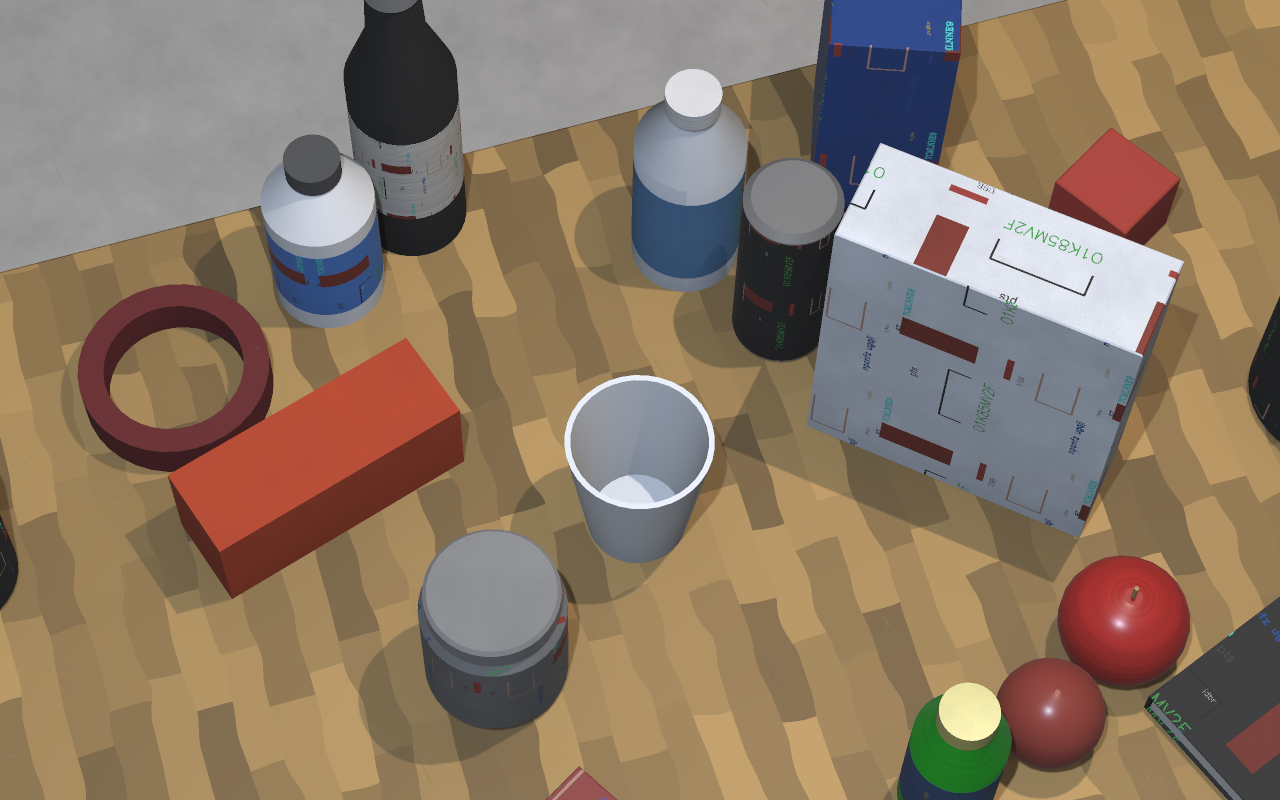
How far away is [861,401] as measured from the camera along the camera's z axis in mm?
1548

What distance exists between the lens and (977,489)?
1574 mm

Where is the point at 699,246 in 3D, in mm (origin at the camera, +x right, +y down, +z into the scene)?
(33, -84, 1595)

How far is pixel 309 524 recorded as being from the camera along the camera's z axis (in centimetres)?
153.1

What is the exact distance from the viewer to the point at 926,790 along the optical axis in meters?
1.44

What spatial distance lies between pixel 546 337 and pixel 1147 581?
0.36 metres

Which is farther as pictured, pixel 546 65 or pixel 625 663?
pixel 546 65

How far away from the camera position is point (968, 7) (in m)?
2.83

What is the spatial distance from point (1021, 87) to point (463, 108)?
1.13 metres

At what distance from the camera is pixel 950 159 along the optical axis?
1.68 meters

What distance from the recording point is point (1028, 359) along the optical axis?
1438 millimetres

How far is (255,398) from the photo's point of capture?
62.00 inches

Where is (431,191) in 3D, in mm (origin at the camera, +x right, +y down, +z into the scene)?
(-114, -114, 1591)

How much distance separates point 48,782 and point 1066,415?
0.55 meters

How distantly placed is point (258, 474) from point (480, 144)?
1.26 m

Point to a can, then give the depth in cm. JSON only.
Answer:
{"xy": [785, 257], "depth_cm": 151.4}

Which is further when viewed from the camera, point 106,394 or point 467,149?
point 467,149

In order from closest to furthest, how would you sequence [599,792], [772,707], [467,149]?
[599,792] < [772,707] < [467,149]
